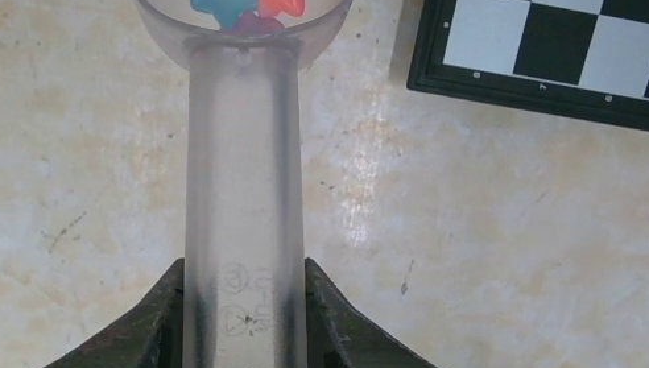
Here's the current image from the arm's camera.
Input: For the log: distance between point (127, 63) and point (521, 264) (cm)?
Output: 25.0 cm
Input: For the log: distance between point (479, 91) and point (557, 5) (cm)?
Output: 5.5 cm
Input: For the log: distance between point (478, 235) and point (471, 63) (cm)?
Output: 10.1 cm
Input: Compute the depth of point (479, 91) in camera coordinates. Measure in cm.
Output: 29.7 cm or so.
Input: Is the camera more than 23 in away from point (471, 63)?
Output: No
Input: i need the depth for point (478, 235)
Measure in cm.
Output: Maybe 33.9 cm.
